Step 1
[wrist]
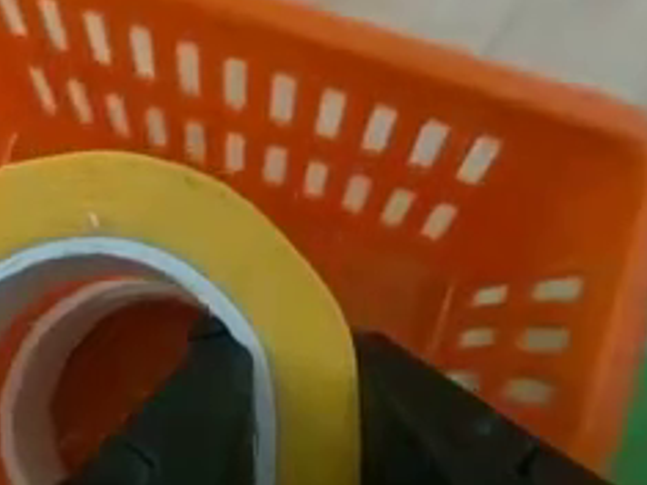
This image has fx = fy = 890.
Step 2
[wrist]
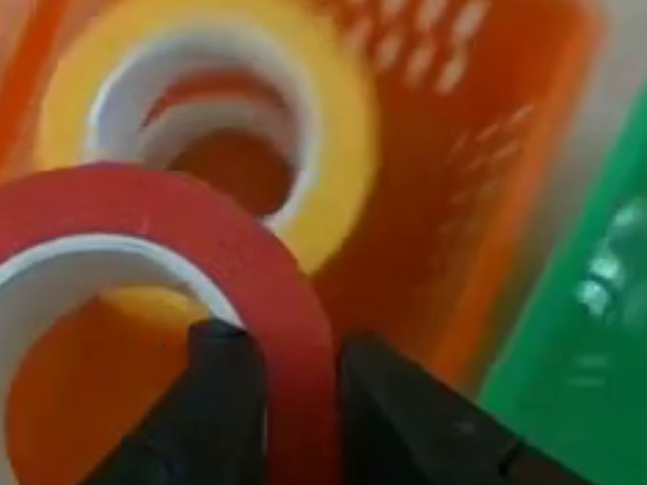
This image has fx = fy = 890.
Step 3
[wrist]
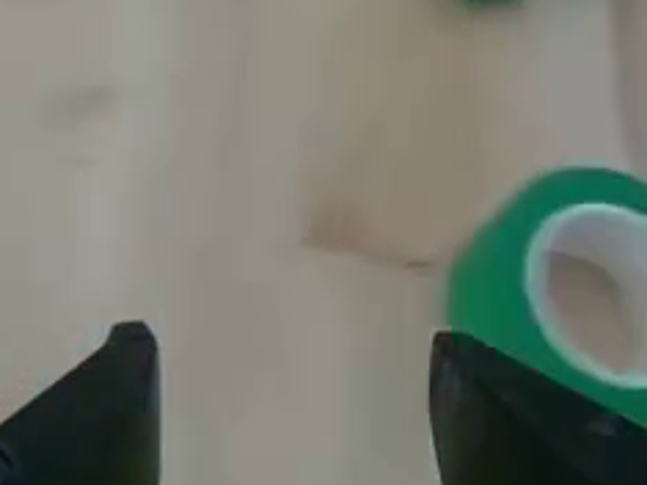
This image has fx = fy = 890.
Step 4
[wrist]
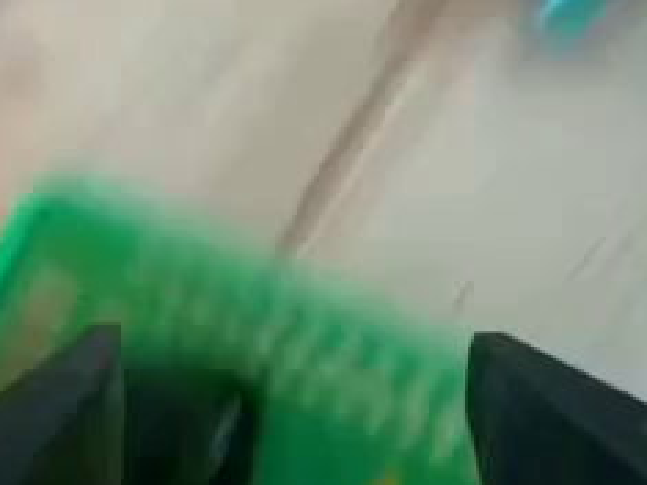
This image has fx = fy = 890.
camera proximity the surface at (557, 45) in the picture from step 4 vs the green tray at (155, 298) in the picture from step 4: The green tray at (155, 298) in the picture from step 4.
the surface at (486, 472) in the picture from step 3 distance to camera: 3.6 inches.
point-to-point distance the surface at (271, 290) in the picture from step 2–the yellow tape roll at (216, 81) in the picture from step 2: 4.1 inches.
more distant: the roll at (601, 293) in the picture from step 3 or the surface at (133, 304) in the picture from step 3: The roll at (601, 293) in the picture from step 3.
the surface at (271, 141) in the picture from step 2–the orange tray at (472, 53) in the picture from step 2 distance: 2.1 inches.
